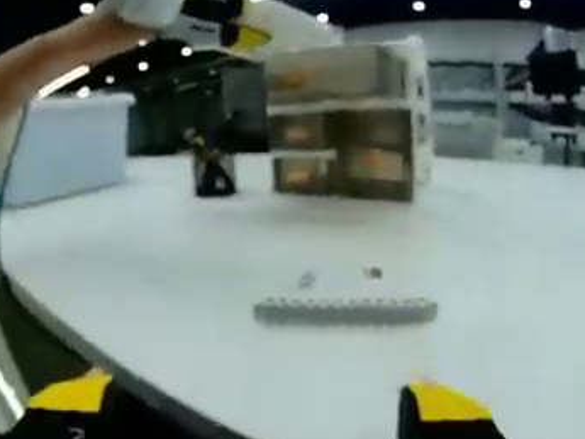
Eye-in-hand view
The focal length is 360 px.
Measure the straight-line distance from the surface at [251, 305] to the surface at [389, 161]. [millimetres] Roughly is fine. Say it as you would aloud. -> three hundred sixteen millimetres
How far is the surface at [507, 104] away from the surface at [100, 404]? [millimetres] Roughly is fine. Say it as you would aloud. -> five thousand three hundred sixty millimetres
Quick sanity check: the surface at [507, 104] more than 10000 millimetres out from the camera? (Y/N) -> N
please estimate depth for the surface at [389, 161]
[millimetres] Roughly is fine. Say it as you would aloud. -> four hundred seventy-five millimetres
